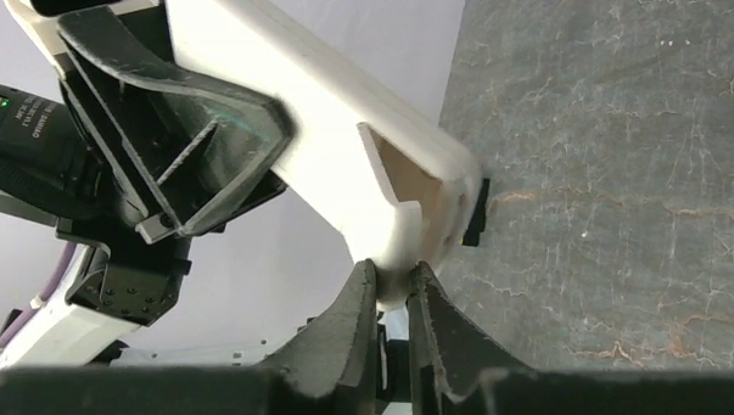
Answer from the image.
<question>Roughly how much farther back than the point at (x=564, y=289) is the point at (x=469, y=292)? Report lengths in mm. Return JSON.</question>
<answer>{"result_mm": 162}</answer>
<question>Give me the depth of the remote control at pixel (x=287, y=101). Report lengths in mm. Return JSON.</question>
<answer>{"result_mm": 161}</answer>
<question>Which object has the greater depth, the point at (x=73, y=206) or the point at (x=392, y=236)? Return JSON.</question>
<answer>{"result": "point at (x=73, y=206)"}</answer>
<question>how far away is the point at (x=392, y=236) from the remote control at pixel (x=287, y=101)
Report lengths in mm. Return JSON.</question>
<answer>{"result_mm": 53}</answer>
<question>Distance between the point at (x=564, y=289) and the point at (x=318, y=66) please
Report lengths in mm. Return JSON.</question>
<answer>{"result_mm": 286}</answer>
<question>Along the viewing direction, how far away is the point at (x=318, y=66)? Report lengths in mm. Return JSON.</question>
<answer>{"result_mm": 149}</answer>
